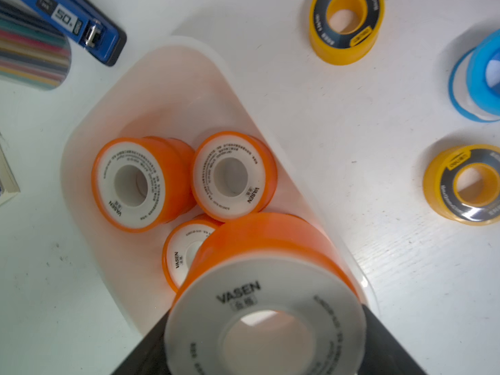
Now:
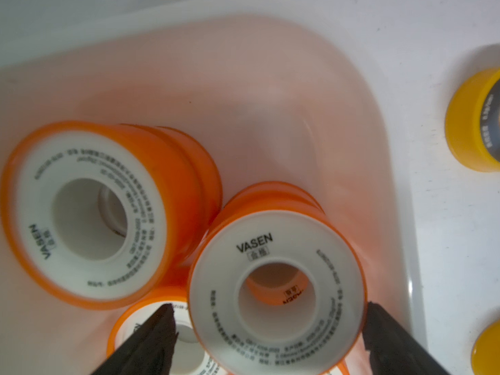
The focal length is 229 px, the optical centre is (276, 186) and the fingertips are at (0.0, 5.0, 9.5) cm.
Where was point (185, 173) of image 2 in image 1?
[166, 148]
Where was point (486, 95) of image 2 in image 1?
[313, 16]
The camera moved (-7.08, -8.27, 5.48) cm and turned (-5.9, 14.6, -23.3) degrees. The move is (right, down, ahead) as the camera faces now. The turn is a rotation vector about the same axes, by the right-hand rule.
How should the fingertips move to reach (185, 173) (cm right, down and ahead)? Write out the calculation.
In image 1: (166, 148)
Lens distortion: small
Without the rotation = (166, 148) rotated by (5.9, -14.6, 23.3) degrees = (115, 52)
Parallax in y = 52 - 173 = -121 px
Pixels from centre = 52 - 186 = -134 px
Depth = (focal length * move down - pixels from centre * move ahead) / parallax = (229 * (-8.27) - (-134) * 5.48) / (-121) = (-1893.83 - (-734.32)) / (-121) = -1159.51 / (-121) = 9.6 cm
Right of the camera = (x - centre x) * depth / focal length = (185 - 276) * 9.6 / 229 = -3.8 cm
Down from the camera = (y - centre y) * depth / focal length = (173 - 186) * 9.6 / 229 = -0.5 cm
From the fingertips = (right, down, depth) - fingertips = (-3.8, -0.5, 9.6) - (0.0, 5.0, 9.5) = (-3.8, -5.5, 0.1) cm
If I closed now, would that point be between the fingertips? no
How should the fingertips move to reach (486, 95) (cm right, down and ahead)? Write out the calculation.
In image 1: (313, 16)
Lens distortion: small
Without the rotation = (313, 16) rotated by (5.9, -14.6, 23.3) degrees = (328, 5)
Parallax in x = 328 - 486 = -158 px
Pixels from centre = 328 - 276 = 52 px
Depth = (focal length * move right - pixels from centre * move ahead) / parallax = (229 * (-7.08) - 52 * 5.48) / (-158) = (-1621.32 - 284.96) / (-158) = -1906.28 / (-158) = 12.1 cm
Right of the camera ~ 11.1 cm
Down from the camera ~ -4.4 cm
From the fingertips = (right, down, depth) - fingertips = (11.1, -4.4, 12.1) - (0.0, 5.0, 9.5) = (11.1, -9.4, 2.6) cm
If I closed now, would that point be between the fingertips? no
